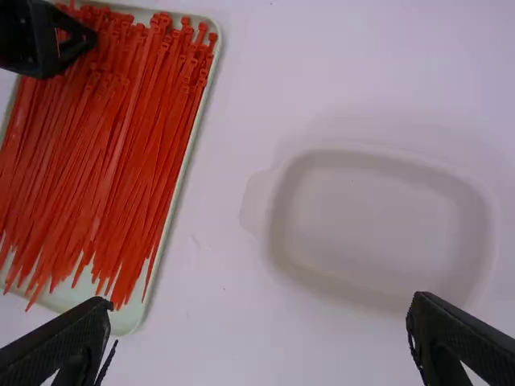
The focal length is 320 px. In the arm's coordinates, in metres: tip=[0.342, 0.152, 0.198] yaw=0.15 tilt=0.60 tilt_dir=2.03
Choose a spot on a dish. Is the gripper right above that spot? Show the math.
Dish: at (378, 225)
Spot straight below the gripper: (308, 256)
Error right in the picture ≈ 0.069 m
Error up in the picture ≈ 0.030 m
Picture right, in the arm's axes = (cos(yaw), sin(yaw)) = (cos(0.15), sin(0.15)) = (0.989, 0.149)
Picture up, in the arm's axes = (-sin(yaw), cos(yaw)) = (-0.149, 0.989)
Move = error right · picture right + error up · picture up = 0.069 · (0.989, 0.149) + 0.030 · (-0.149, 0.989) = (0.064, 0.040) m
Goal = tip + move = (0.342, 0.152) + (0.064, 0.040) = (0.406, 0.192) m
Distance to move = √(0.064² + 0.040²) = 0.075 m
Lined up (within 0.02 m)? 0.075 ≥ 0.02, so no
